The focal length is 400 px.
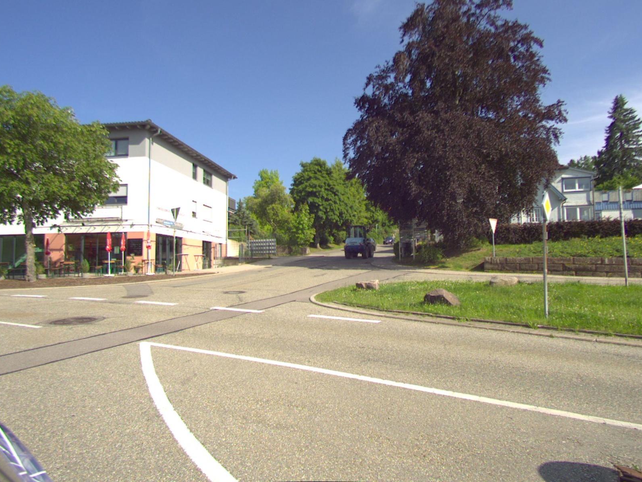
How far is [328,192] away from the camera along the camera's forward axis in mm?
48011

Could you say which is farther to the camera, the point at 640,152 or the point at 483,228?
the point at 640,152

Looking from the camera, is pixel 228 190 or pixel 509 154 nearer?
pixel 509 154

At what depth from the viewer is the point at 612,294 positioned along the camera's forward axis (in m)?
10.2

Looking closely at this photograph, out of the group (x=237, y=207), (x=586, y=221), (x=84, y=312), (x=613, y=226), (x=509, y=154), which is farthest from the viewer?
(x=237, y=207)

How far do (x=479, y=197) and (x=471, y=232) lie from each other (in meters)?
1.82

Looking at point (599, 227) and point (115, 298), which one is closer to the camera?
point (115, 298)

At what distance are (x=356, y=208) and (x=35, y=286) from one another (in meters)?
39.3

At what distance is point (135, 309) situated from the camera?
36.0ft

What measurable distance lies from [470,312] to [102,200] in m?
16.5

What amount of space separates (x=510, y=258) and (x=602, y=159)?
6189 cm

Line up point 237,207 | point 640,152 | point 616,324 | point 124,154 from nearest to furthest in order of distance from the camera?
point 616,324, point 124,154, point 237,207, point 640,152

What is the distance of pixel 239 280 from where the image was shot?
1986 centimetres

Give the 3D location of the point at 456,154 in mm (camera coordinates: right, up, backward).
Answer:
(7053, 4402, -20820)

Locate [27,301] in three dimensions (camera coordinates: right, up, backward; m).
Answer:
(-9.68, -1.94, -13.28)

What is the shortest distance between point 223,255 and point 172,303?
24818 mm

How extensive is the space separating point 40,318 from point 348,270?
1716cm

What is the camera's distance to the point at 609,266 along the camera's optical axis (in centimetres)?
1836

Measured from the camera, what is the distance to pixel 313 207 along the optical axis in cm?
4788

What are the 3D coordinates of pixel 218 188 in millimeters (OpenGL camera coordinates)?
(-9090, 4491, -35446)

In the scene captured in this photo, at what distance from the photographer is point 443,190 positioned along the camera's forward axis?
21.3 meters

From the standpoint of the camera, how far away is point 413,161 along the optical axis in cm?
2060

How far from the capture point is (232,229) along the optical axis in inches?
1559
